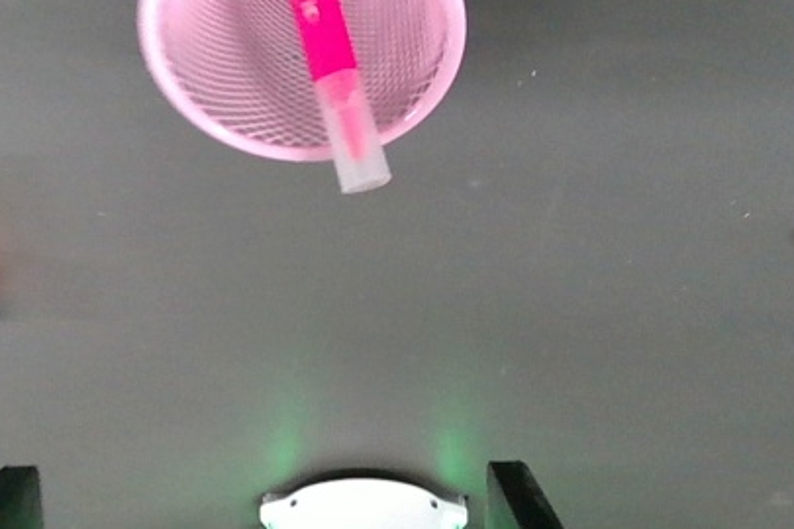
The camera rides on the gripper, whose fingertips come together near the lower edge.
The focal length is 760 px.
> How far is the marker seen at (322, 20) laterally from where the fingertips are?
1.2 centimeters to the right
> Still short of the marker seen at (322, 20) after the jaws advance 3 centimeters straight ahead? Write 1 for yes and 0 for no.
1
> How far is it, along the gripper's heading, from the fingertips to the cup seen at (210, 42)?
10.2 centimeters
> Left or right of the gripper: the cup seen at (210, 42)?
left
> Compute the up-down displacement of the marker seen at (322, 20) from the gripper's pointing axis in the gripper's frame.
11.8 centimeters up
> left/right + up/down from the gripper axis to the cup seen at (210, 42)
2.5 centimeters to the left, 11.6 centimeters up
